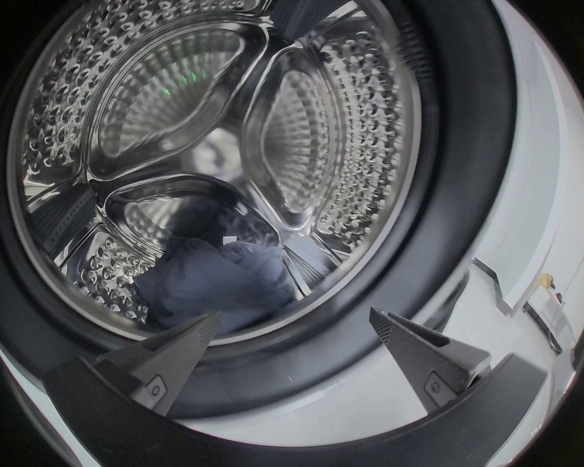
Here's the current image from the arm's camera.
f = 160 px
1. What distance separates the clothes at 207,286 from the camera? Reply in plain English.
The image puts the clothes at 207,286 at a depth of 7.9 inches.
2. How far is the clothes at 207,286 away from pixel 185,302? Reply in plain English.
The estimated distance from pixel 185,302 to the clothes at 207,286 is 1.7 inches.
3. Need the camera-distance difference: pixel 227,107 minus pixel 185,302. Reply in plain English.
Subtracting the depth of pixel 185,302 from that of pixel 227,107 gives 1.0 inches.
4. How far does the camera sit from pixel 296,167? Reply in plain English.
Pixel 296,167 is at a depth of 12.3 inches.
